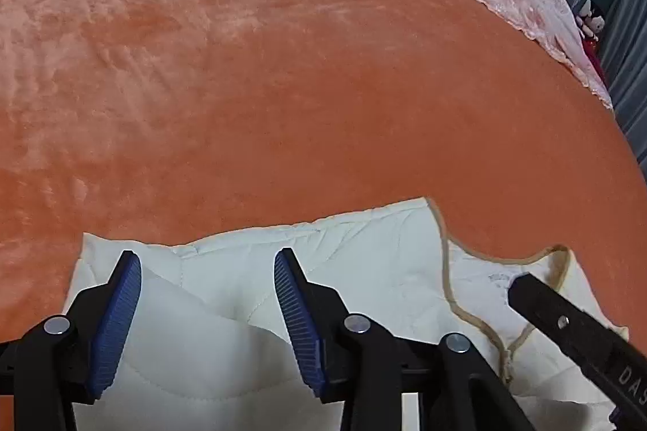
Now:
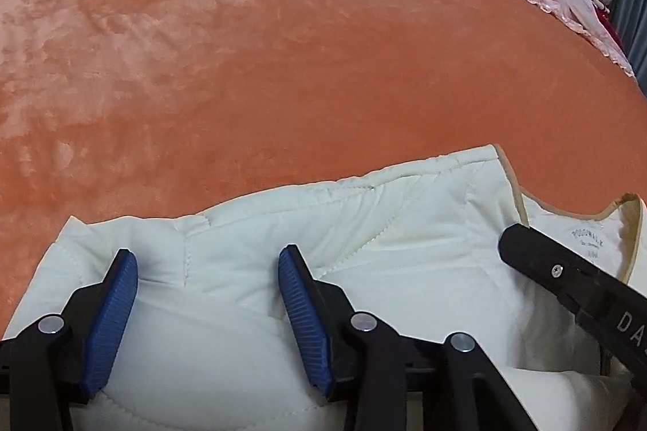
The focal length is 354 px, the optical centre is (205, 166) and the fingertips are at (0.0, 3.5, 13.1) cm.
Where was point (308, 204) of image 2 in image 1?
[270, 241]
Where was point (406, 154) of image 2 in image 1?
[351, 205]
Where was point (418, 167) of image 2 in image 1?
[355, 217]
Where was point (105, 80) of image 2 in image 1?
[110, 121]
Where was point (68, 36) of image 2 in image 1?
[75, 68]
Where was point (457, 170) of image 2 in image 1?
[387, 219]
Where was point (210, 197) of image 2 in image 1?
[195, 232]
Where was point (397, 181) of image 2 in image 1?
[337, 227]
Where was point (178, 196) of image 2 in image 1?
[170, 230]
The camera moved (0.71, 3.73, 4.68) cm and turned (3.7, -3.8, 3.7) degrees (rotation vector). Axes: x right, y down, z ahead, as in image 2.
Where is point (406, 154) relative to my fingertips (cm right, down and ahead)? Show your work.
In image 1: (351, 205)
Lens distortion: significant, but it mostly cancels in the depth
Without the rotation = (351, 205) rotated by (-3.7, 3.8, -3.7) degrees = (384, 219)
Disparity in y = 219 − 154 = 65 px
Pixels from centre = 219 − 166 = 53 px
Depth = (focal length × move down − pixels from centre × move ahead) ÷ disparity = (354 × 3.73 − 53 × 4.68) ÷ 65 = (1320.42 − 248.04) ÷ 65 = 1072.38 ÷ 65 = 16.5 cm
Right of the camera ≈ 10.6 cm
Down from the camera ≈ -0.6 cm
From the fingertips = (right, down, depth) − fingertips = (10.6, -0.6, 16.5) − (0.0, 3.5, 13.1) = (10.6, -4.1, 3.4) cm
Would the fingertips close on that exact spot? no
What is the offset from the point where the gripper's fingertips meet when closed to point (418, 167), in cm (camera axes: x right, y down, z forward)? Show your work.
In image 1: (355, 217)
Lens distortion: significant, but it mostly cancels in the depth
Without the rotation = (355, 217) rotated by (-3.7, 3.8, -3.7) degrees = (389, 232)
Disparity in y = 232 − 167 = 65 px
Pixels from centre = 232 − 166 = 66 px
Depth = (focal length × move down − pixels from centre × move ahead) ÷ disparity = (354 × 3.73 − 66 × 4.68) ÷ 65 = (1320.42 − 308.88) ÷ 65 = 1011.54 ÷ 65 = 15.6 cm
Right of the camera ≈ 10.8 cm
Down from the camera ≈ 0.1 cm
From the fingertips = (right, down, depth) − fingertips = (10.8, 0.1, 15.6) − (0.0, 3.5, 13.1) = (10.8, -3.4, 2.5) cm
Would the fingertips close on that exact spot? no
